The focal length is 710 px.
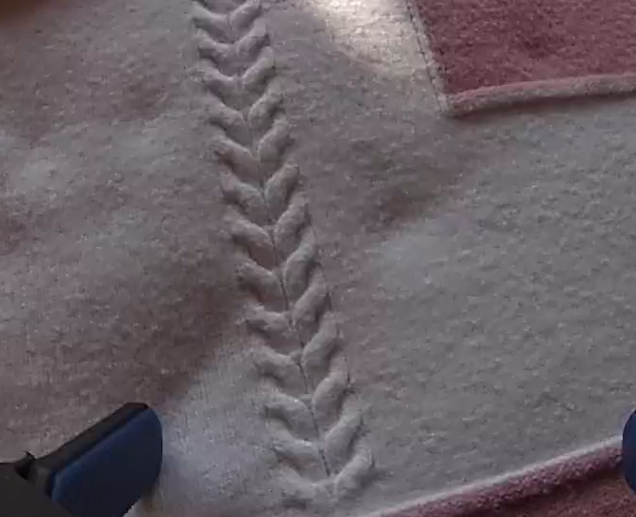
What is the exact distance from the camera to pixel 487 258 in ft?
0.57

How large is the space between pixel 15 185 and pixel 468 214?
4.57 inches

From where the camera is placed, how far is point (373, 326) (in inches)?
6.45

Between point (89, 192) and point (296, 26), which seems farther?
point (296, 26)

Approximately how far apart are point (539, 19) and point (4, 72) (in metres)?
0.16

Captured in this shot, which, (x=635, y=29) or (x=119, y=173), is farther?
(x=635, y=29)

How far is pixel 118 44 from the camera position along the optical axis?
7.43 inches

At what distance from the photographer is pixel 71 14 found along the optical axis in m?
0.19

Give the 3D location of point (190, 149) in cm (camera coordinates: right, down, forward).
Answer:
(-3.3, -2.7, 17.8)

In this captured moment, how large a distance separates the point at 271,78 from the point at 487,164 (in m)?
0.06

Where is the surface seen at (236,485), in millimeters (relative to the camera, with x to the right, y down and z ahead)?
(-18, 49, 148)

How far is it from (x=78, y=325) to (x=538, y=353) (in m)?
0.11

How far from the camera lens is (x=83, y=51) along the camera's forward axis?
18.8cm

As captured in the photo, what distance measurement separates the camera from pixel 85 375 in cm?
15.4

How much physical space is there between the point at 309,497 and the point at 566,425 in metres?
0.06

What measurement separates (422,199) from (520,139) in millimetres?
35

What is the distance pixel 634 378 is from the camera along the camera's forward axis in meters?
0.16

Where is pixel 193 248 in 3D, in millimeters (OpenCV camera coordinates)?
(-30, -2, 168)

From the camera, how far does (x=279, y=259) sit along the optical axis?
169 mm

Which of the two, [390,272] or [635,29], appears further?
[635,29]

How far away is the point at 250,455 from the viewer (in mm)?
151
